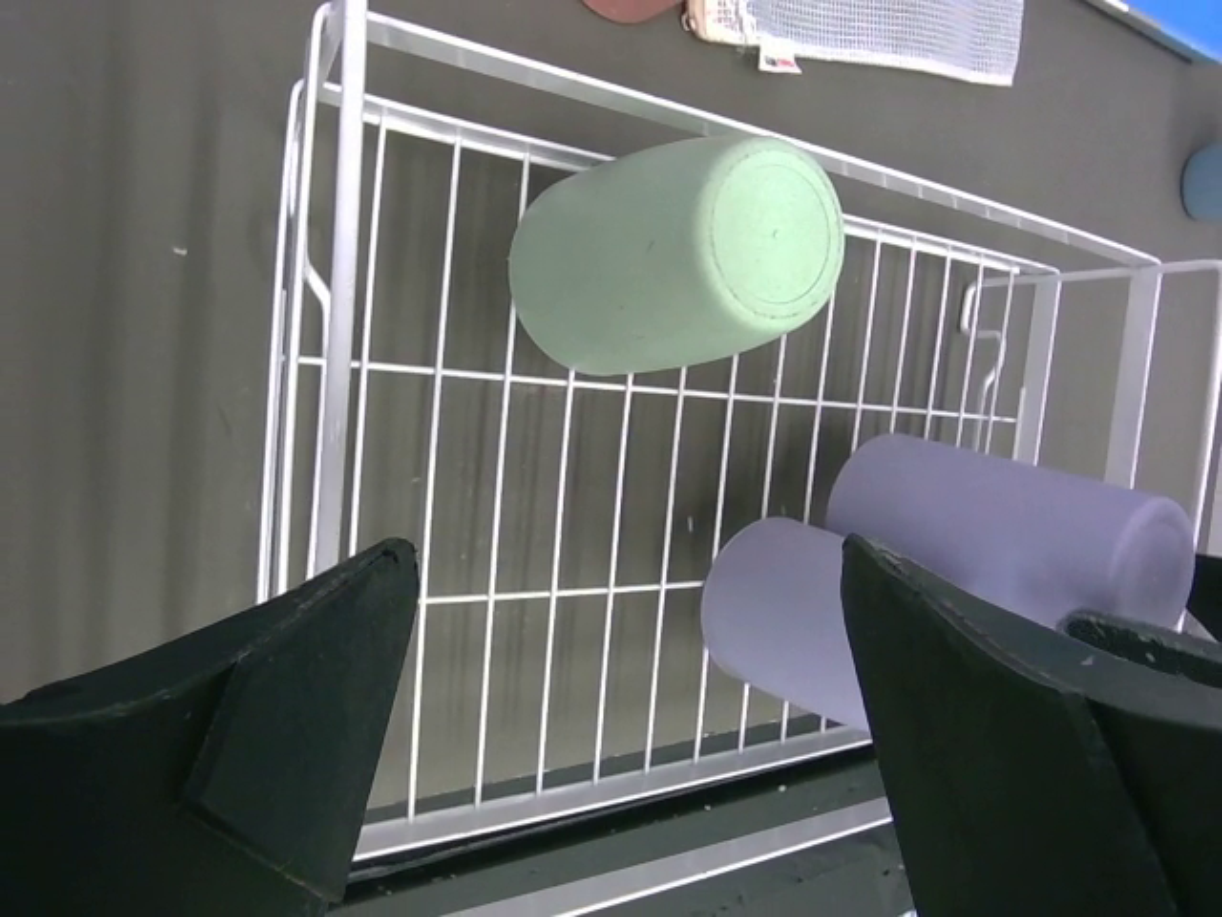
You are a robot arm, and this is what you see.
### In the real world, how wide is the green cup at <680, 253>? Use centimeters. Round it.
6 cm

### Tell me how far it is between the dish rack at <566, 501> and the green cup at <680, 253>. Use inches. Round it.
7 in

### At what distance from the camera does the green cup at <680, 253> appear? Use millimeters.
195 mm

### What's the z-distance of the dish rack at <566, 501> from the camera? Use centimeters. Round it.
35 cm

